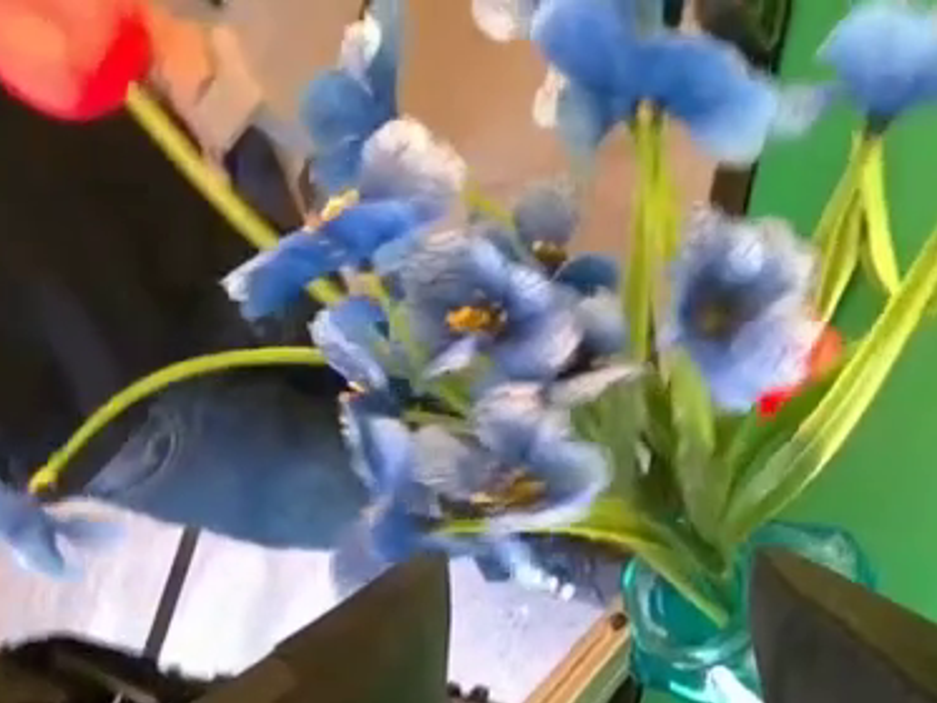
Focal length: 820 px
Taken left-right from the claw, the red tulip at x=64, y=48 is located 9.7 cm to the left.
Judging by the wrist camera, the tool tip reaches alignment with the red tulip at x=64, y=48 by moving up.
In the pointing direction, the distance still to close between the jaws and the red tulip at x=64, y=48 is 7.1 cm.
